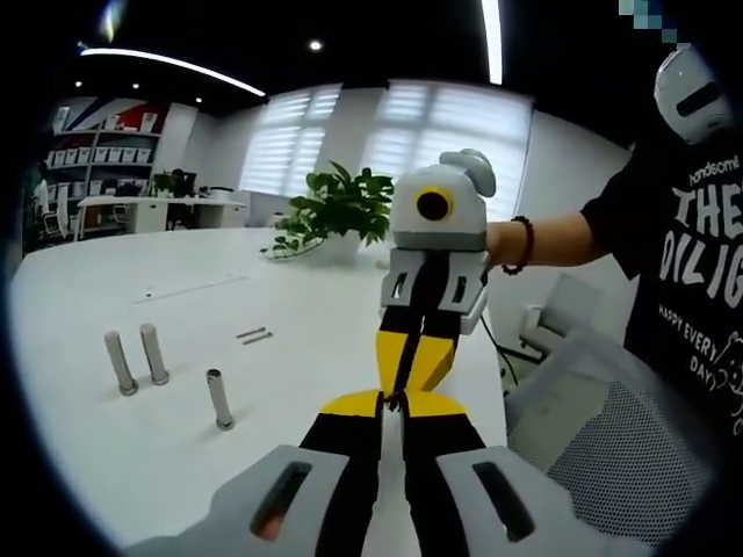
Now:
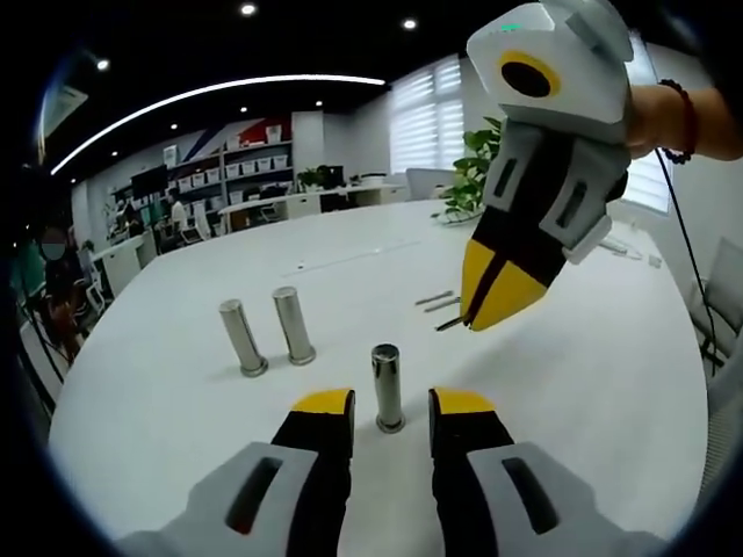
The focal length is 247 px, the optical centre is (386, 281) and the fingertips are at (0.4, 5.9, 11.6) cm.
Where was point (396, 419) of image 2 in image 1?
[228, 420]
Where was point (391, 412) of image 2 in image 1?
[224, 415]
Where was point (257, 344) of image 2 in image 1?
[129, 367]
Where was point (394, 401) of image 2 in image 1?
[225, 408]
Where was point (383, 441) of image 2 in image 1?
[223, 435]
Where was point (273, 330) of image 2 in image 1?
[139, 356]
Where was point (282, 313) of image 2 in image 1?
[146, 345]
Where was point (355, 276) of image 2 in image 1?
[192, 309]
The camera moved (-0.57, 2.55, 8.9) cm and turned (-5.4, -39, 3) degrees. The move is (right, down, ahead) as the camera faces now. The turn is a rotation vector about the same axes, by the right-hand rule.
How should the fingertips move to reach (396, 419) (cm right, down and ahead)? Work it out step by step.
Same point in image 1: (228, 420)
Lens distortion: too large to triangulate
Depth: about 13.3 cm
Right of the camera: about 0.6 cm
Down from the camera: about 8.4 cm
From the fingertips = (right, down, depth) - fingertips = (0.6, 8.4, 13.3) - (0.4, 5.9, 11.6) = (0.2, 2.5, 1.7) cm
Would the fingertips close on that exact spot? no
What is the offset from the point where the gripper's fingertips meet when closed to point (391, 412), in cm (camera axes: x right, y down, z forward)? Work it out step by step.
Same point in image 1: (224, 415)
Lens distortion: too large to triangulate
Depth: about 12.9 cm
Right of the camera: about 0.3 cm
Down from the camera: about 7.6 cm
From the fingertips = (right, down, depth) - fingertips = (0.3, 7.6, 12.9) - (0.4, 5.9, 11.6) = (-0.1, 1.7, 1.3) cm
Would the fingertips close on that exact spot? maybe
